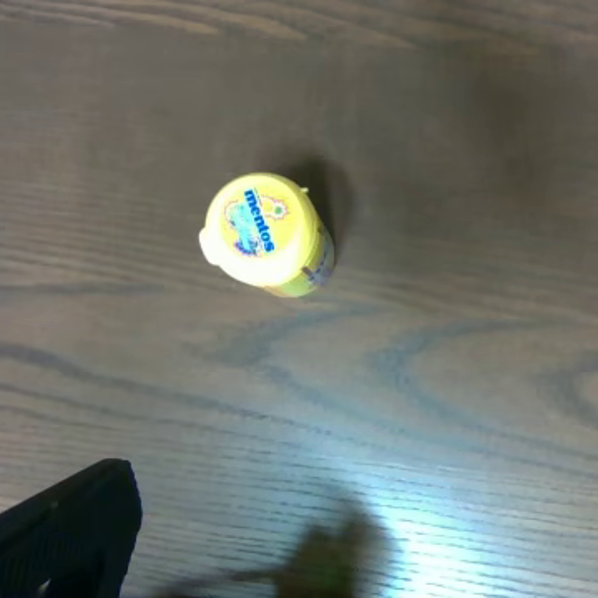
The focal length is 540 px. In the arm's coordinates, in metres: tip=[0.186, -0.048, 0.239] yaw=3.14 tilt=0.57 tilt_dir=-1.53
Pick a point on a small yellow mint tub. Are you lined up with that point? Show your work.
Small yellow mint tub: pixel (264, 235)
Where the gripper would land: (388, 397)
Error right in the image ≈ -0.059 m
Error up in the image ≈ 0.083 m
Image right, in the arm's axes = (cos(yaw), sin(yaw)) = (cos(3.14), sin(3.14)) = (-1.000, 0.002)
Image up, in the arm's axes = (-sin(yaw), cos(yaw)) = (-0.002, -1.000)
Move = error right * image right + error up * image up = -0.059 * (-1.000, 0.002) + 0.083 * (-0.002, -1.000) = (0.059, -0.083) m
New position = tip + move = (0.186, -0.048) + (0.059, -0.083) = (0.245, -0.131) m
Length of the move = sqrt(0.059^2 + (-0.083)^2) = 0.102 m
Lined up (within 0.02 m)? 0.102 >= 0.02, so no
